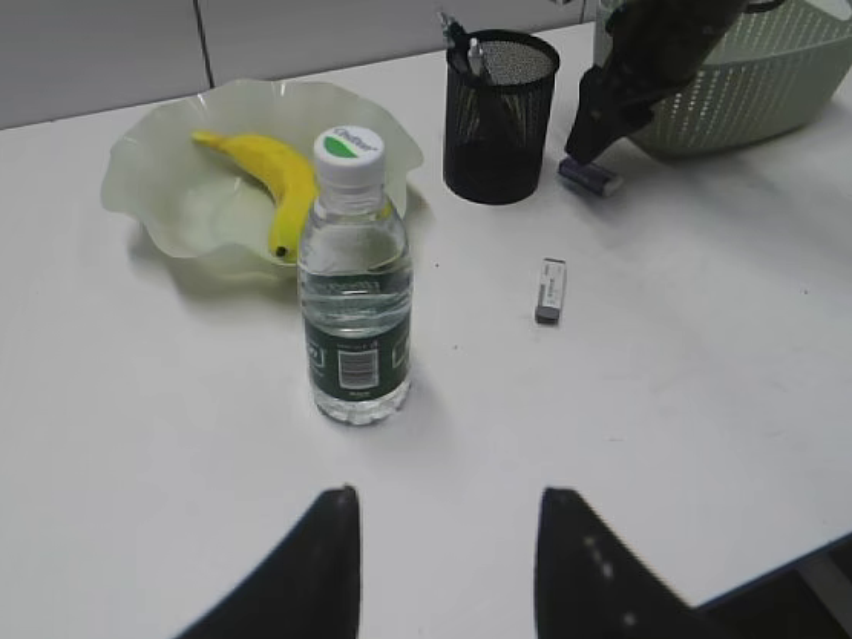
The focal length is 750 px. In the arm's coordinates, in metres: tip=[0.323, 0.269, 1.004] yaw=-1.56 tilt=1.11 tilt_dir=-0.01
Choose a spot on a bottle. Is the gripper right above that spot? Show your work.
Bottle: at (354, 253)
Where the gripper would land: below the image
Offset right in the image ≈ -0.035 m
Offset up in the image ≈ 0.208 m
Image right, in the arm's axes = (cos(yaw), sin(yaw)) = (cos(-1.56), sin(-1.56)) = (0.011, -1.000)
Image up, in the arm's axes = (-sin(yaw), cos(yaw)) = (1.000, 0.011)
Move = offset right × image right + offset up × image up = -0.035 × (0.011, -1.000) + 0.208 × (1.000, 0.011) = (0.208, 0.037) m
New position = tip + move = (0.323, 0.269) + (0.208, 0.037) = (0.531, 0.306) m
Distance to move = √(0.208² + 0.037²) = 0.211 m
Lined up (within 0.02 m)? 0.211 ≥ 0.02, so no
